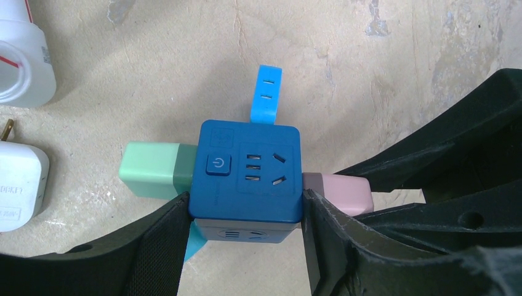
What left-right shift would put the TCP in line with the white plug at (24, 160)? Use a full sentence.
The side offset from the fingertips to the white plug at (24, 160) works out to 145 mm to the left.
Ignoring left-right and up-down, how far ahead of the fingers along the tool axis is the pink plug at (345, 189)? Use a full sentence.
The fingertips would draw even with the pink plug at (345, 189) after a forward move of 8 mm.
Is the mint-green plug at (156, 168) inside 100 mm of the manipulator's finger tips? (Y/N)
Y
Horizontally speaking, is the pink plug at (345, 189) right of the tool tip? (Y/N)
Y
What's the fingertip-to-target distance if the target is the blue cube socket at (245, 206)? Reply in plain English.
Distance from the fingertips to the blue cube socket at (245, 206): 14 mm.
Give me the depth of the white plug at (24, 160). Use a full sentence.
Looking through the camera, the white plug at (24, 160) is about 166 mm away.
